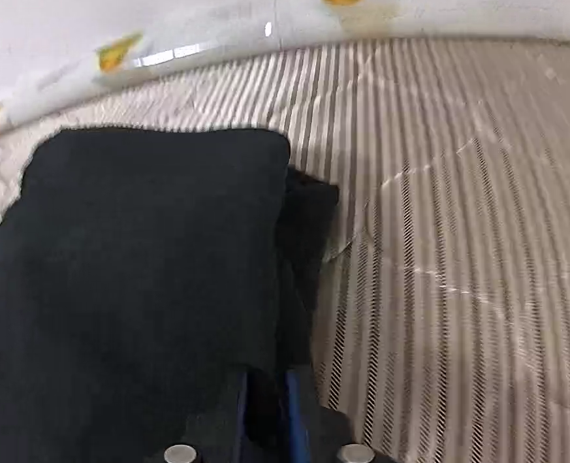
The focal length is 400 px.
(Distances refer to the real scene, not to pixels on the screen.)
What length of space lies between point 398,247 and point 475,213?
1.99 inches

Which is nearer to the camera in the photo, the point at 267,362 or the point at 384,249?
the point at 267,362

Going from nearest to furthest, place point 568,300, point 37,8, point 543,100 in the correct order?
point 568,300, point 543,100, point 37,8

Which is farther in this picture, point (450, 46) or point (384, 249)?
point (450, 46)

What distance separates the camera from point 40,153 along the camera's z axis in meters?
0.291

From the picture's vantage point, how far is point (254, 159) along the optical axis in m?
0.207

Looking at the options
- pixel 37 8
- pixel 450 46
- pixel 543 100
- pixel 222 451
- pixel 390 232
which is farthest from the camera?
pixel 37 8

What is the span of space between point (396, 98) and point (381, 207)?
103mm

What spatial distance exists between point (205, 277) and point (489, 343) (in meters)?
0.134

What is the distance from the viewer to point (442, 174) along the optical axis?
23.2 centimetres

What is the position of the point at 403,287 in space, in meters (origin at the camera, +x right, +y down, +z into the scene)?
(0.060, 0.027, 0.197)

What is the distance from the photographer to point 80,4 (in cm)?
36.6

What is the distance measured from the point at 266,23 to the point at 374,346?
11.69 inches

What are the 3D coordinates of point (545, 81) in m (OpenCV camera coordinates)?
(0.209, -0.125, 0.259)

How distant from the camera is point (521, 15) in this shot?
0.884ft

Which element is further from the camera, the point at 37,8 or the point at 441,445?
the point at 37,8

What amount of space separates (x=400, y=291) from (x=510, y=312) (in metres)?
0.058

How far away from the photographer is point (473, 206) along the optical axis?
0.700 feet

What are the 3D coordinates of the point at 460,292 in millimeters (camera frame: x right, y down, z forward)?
(88, 29, 187)

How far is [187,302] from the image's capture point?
0.160 metres

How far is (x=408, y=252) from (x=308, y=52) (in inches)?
9.00

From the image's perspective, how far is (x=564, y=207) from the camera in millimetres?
196

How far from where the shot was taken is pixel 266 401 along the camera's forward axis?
0.407 ft
